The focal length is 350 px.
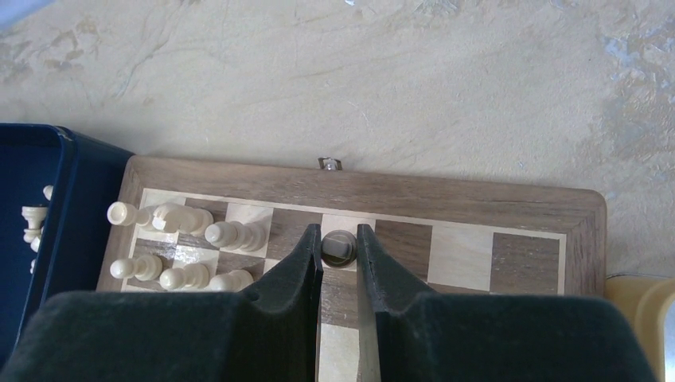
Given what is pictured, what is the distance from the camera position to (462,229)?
181 millimetres

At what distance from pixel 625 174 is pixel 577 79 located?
0.204ft

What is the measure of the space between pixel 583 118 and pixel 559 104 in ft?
0.052

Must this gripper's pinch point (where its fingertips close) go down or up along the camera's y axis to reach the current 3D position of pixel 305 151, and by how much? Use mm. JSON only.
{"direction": "up", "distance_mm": 46}

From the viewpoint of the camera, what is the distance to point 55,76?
29.9 centimetres

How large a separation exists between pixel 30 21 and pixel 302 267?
0.401 meters

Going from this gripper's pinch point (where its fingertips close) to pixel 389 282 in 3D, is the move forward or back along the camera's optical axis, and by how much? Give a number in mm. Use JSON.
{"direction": "back", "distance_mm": 65}

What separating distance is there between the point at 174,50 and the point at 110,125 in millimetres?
80

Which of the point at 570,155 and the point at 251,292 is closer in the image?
the point at 251,292

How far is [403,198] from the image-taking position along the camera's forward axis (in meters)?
0.190

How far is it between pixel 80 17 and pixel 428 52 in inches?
12.12

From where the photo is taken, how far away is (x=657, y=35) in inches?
7.87

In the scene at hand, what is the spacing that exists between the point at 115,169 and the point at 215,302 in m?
0.248

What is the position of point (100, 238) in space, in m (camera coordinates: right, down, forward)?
(-0.160, 0.027, 0.225)

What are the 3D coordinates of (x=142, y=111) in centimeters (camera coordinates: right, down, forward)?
(-15.9, -6.7, 27.1)

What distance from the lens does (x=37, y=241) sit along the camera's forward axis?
24.7 centimetres

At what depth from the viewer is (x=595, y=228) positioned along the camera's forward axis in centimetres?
16.7

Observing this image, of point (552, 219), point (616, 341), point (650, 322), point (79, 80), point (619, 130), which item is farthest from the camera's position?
point (79, 80)

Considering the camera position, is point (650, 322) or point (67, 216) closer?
point (650, 322)

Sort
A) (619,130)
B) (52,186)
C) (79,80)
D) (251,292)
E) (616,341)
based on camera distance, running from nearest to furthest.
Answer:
(616,341) < (251,292) < (619,130) < (52,186) < (79,80)

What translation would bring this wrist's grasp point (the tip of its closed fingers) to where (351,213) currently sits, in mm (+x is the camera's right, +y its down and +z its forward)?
(6, -6, 45)

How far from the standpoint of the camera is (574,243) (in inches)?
6.63

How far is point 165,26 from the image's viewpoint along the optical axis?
282 millimetres

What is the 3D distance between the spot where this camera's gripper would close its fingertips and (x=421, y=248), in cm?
5.6

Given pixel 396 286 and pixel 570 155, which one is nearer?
pixel 396 286

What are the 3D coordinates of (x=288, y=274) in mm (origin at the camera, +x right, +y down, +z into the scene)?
(-14, 20, 90)

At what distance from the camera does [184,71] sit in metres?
0.269
